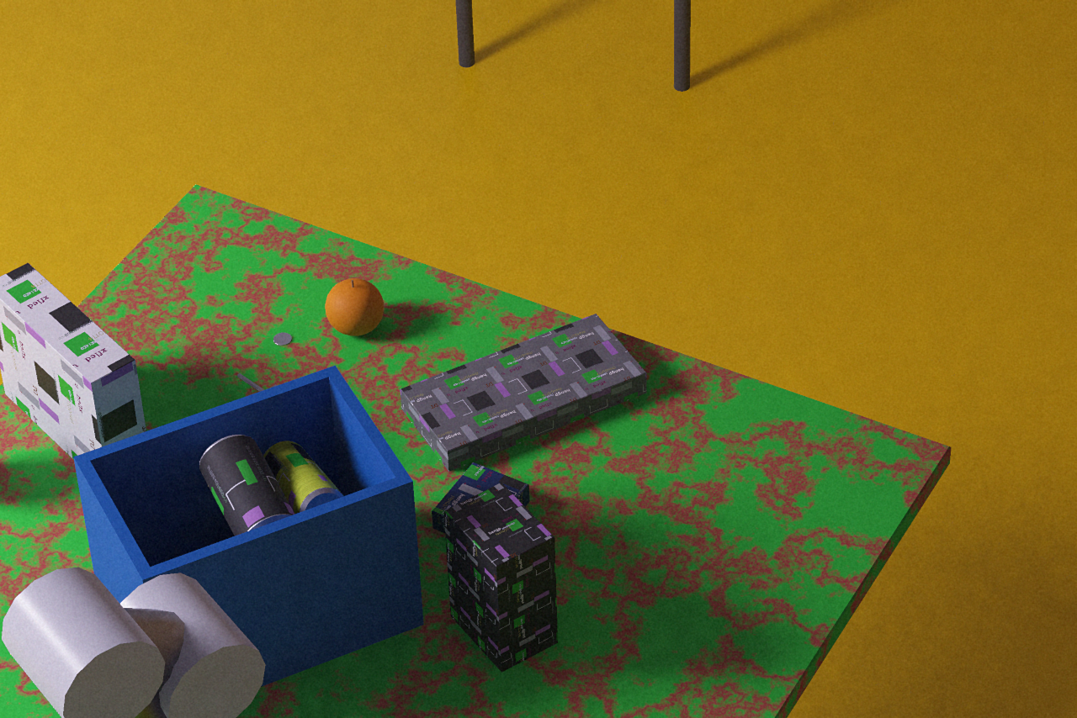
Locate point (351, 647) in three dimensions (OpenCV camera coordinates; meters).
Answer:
(-0.201, 0.310, 3.374)

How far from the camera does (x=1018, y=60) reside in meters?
5.439

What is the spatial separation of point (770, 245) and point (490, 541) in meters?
1.917

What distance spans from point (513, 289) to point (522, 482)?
5.024 ft

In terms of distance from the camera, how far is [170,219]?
154.22 inches

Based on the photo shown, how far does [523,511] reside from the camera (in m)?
3.297

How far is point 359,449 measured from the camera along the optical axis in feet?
11.016

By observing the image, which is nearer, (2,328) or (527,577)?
(527,577)

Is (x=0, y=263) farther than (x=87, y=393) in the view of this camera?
Yes

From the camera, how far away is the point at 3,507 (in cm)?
355.4

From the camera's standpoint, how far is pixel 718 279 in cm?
503.8

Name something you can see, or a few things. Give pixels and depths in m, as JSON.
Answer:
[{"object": "box", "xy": [501, 576], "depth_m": 3.255}]

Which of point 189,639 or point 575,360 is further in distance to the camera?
point 575,360

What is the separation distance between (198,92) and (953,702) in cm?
183.4

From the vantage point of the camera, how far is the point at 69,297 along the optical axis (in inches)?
198.68

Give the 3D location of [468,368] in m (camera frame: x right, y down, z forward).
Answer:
(-0.082, 0.011, 3.654)

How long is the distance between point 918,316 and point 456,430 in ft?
5.095

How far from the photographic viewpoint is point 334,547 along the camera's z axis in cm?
326.4
